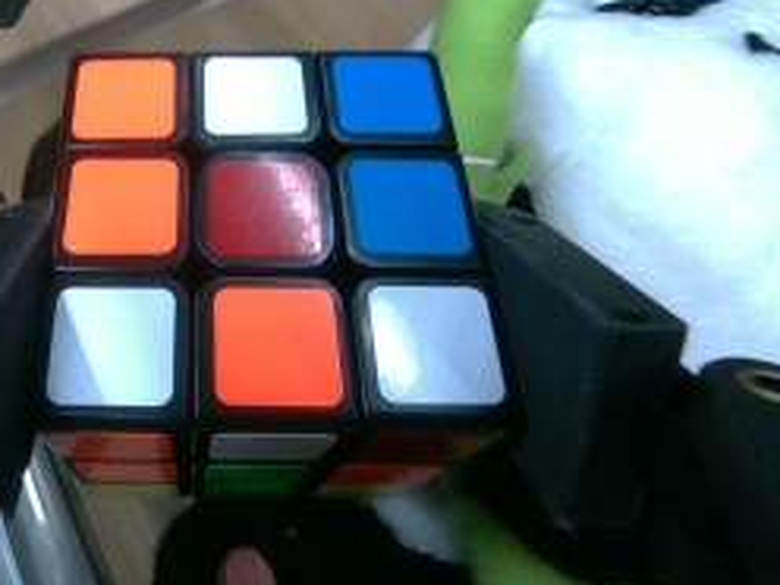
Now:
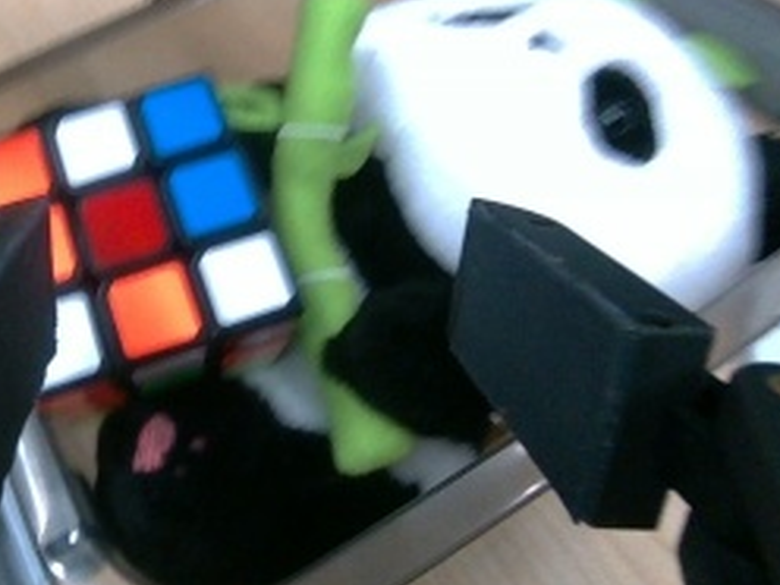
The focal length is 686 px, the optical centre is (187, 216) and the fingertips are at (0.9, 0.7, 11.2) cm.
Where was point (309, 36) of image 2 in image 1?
[461, 27]
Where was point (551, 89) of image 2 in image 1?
[776, 113]
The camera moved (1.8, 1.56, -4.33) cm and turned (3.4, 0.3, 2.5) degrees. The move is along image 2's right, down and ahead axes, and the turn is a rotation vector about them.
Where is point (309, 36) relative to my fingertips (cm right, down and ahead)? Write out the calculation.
Match in image 1: (461, 27)
Lens distortion: small
Without the rotation = (461, 27) rotated by (-3.4, -0.3, -2.5) degrees = (445, 59)
Shift in x = 445 - 309 = 136 px
Pixels from centre = 445 - 187 = 258 px
Depth = (focal length * move right - pixels from centre * move ahead) / shift = (686 * 1.8 - 258 * (-4.33)) / 136 = (1234.8 - (-1117.14)) / 136 = 2351.94 / 136 = 17.3 cm
Right of the camera = (x - centre x) * depth / focal length = (309 - 187) * 17.3 / 686 = 3.1 cm
Down from the camera = (y - centre y) * depth / focal length = (36 - 216) * 17.3 / 686 = -4.5 cm
From the fingertips = (right, down, depth) - fingertips = (3.1, -4.5, 17.3) - (0.9, 0.7, 11.2) = (2.2, -5.2, 6.1) cm
Is that point where the fingertips would close? no
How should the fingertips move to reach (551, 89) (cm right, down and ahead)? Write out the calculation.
Match in image 1: (776, 113)
Lens distortion: small
Without the rotation = (776, 113) rotated by (-3.4, -0.3, -2.5) degrees = (761, 130)
Shift in x = 761 - 551 = 210 px
Pixels from centre = 761 - 187 = 574 px
Depth = (focal length * move right - pixels from centre * move ahead) / shift = (686 * 1.8 - 574 * (-4.33)) / 210 = (1234.8 - (-2485.42)) / 210 = 3720.22 / 210 = 17.7 cm
Right of the camera = (x - centre x) * depth / focal length = (551 - 187) * 17.7 / 686 = 9.4 cm
Down from the camera = (y - centre y) * depth / focal length = (89 - 216) * 17.7 / 686 = -3.3 cm
From the fingertips = (right, down, depth) - fingertips = (9.4, -3.3, 17.7) - (0.9, 0.7, 11.2) = (8.5, -4.0, 6.5) cm
Is that point where the fingertips would close? no
